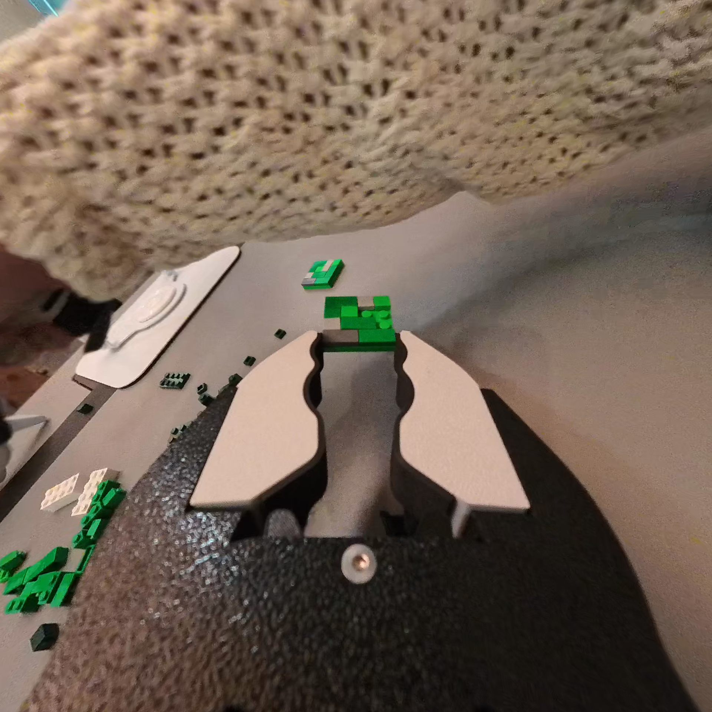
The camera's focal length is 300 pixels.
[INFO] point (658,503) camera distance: 11 cm.
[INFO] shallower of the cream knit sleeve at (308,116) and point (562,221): The cream knit sleeve at (308,116).
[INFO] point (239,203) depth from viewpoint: 12 cm.
